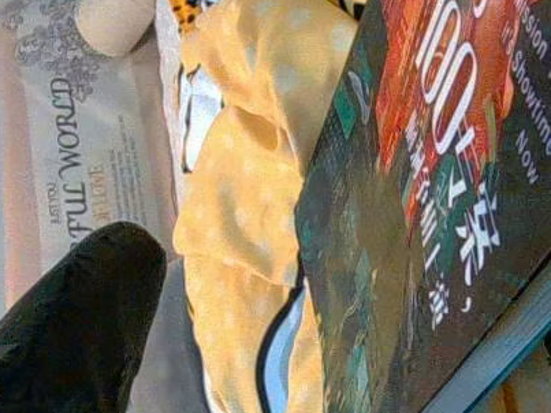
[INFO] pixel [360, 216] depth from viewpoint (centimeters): 16
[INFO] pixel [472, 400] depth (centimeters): 9
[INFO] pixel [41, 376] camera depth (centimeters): 6
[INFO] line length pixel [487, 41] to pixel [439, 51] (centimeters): 2
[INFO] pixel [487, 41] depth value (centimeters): 8
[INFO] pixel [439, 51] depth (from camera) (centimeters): 10
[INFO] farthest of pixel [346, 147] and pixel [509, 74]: pixel [346, 147]
